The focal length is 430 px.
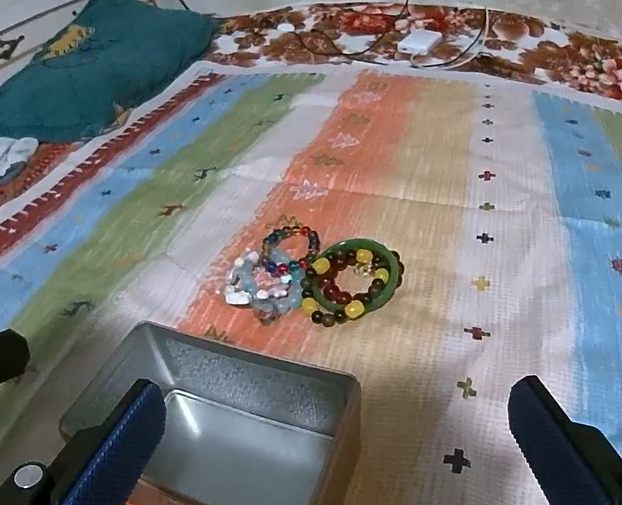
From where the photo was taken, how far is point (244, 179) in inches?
19.94

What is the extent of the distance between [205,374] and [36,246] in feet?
1.111

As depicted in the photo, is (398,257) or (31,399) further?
(398,257)

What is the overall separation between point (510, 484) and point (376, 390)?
0.108 meters

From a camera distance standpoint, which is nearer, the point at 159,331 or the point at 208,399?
the point at 159,331

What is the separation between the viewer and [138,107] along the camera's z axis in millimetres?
773

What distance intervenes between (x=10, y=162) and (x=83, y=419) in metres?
0.652

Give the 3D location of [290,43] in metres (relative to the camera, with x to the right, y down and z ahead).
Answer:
(-0.055, -0.499, 0.947)

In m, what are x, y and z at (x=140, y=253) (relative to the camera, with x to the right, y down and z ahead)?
(-0.173, 0.000, 0.414)

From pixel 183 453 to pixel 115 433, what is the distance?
0.619 feet

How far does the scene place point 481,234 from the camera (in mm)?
386

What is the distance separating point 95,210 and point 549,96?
0.746m

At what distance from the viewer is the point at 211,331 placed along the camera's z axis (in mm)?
331

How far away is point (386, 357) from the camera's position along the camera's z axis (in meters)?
0.294

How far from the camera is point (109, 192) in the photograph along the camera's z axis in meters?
0.526

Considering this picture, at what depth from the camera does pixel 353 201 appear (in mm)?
448

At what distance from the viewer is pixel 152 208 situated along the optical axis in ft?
1.570

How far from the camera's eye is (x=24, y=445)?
244mm

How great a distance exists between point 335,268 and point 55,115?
0.664 metres

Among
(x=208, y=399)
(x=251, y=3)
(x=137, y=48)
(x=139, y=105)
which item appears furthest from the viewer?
(x=251, y=3)

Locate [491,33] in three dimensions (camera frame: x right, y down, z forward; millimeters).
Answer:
(407, -514, 845)

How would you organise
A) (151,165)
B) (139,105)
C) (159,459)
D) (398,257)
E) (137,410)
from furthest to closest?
(139,105), (151,165), (398,257), (159,459), (137,410)

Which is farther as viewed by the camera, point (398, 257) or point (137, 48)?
point (137, 48)
